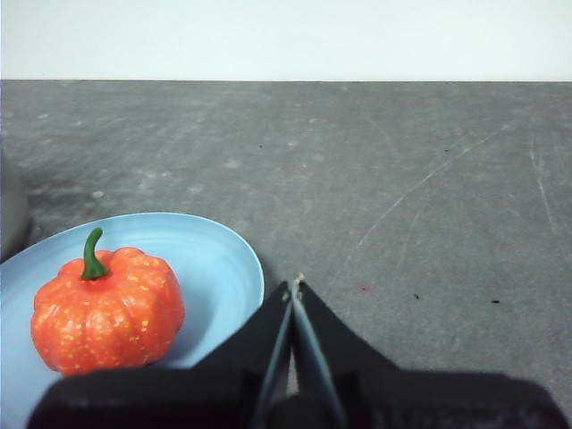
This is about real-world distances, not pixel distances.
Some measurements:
**Question:** What's the length of the vector from the spot at (359, 347) to the spot at (79, 118)?
**Answer:** About 65.5 cm, straight-line.

**Question:** Checking: how far is the spot at (359, 347) from my camera right now?
**Answer:** 8.7 cm.

**Question:** What is the range offset of the spot at (363, 77) behind the spot at (79, 118)?
**Answer:** It's 10.7 cm deeper.

**Question:** What's the camera depth reading for the spot at (256, 186)?
**Answer:** That's 42.7 cm.

**Question:** Answer this for the image: the spot at (109, 245) closer to the camera than the spot at (304, 92)?
**Answer:** yes

**Question:** The spot at (414, 21) is less than 100 cm from camera, true?
**Answer:** yes

**Question:** Between the spot at (363, 77) and the spot at (304, 92), how far is it?
**Answer:** It comes to 12.1 cm.

